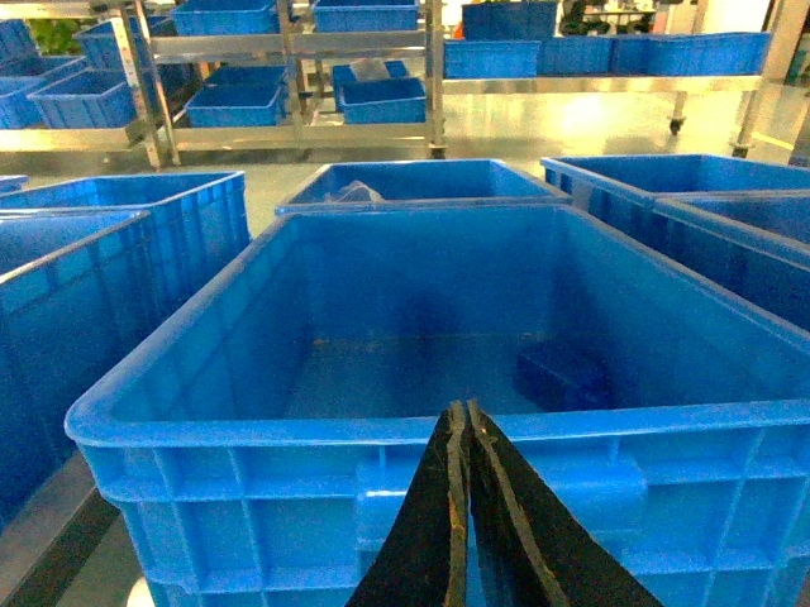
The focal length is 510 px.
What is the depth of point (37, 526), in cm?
32.4
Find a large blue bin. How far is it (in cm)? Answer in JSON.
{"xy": [448, 186], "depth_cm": 100.4}
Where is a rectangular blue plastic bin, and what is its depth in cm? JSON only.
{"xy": [255, 441], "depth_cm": 17.1}
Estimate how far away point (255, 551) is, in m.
0.193
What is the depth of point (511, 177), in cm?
83.9
